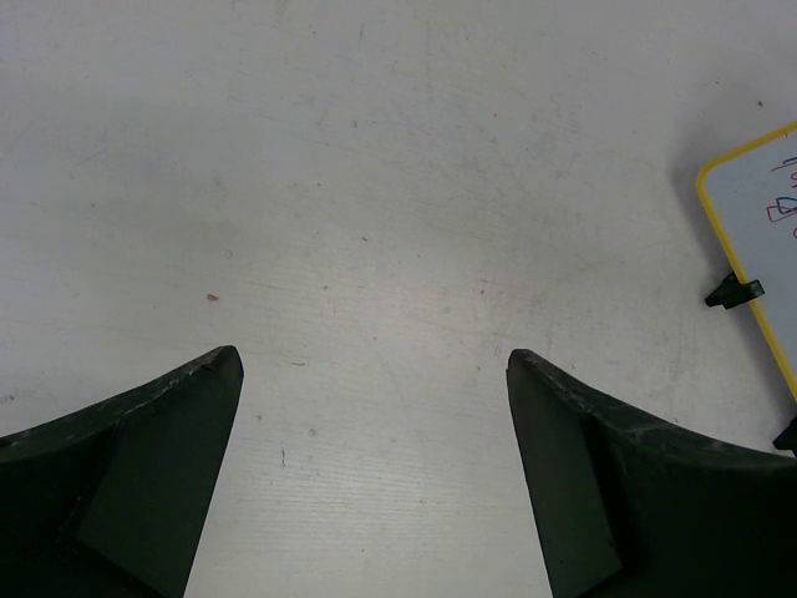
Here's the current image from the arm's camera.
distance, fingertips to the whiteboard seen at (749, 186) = 39.7 cm
